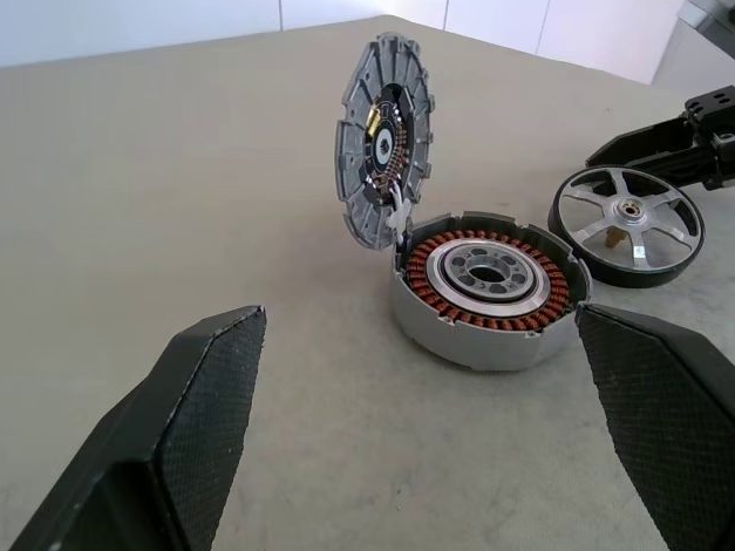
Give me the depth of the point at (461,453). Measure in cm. 17.4 cm
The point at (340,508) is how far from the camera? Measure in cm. 15.6 cm
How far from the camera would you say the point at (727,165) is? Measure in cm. 27.3 cm
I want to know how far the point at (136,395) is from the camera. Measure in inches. 2.5 in
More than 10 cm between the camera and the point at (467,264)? Yes
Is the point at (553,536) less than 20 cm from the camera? Yes
